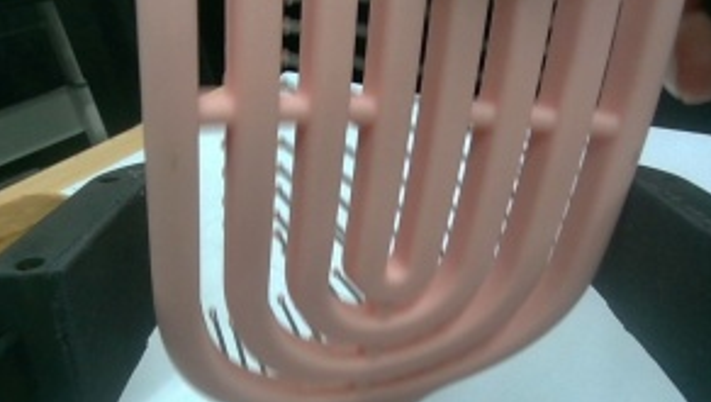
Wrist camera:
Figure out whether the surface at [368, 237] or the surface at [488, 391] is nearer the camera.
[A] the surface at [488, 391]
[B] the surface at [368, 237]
[B] the surface at [368, 237]
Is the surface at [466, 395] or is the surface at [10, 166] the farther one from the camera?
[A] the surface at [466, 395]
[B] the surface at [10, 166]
[B] the surface at [10, 166]
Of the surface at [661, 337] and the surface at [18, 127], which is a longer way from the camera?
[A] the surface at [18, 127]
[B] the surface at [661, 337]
[A] the surface at [18, 127]
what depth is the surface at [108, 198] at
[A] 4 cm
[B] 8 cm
[B] 8 cm
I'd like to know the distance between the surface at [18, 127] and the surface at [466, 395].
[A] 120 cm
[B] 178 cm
[B] 178 cm
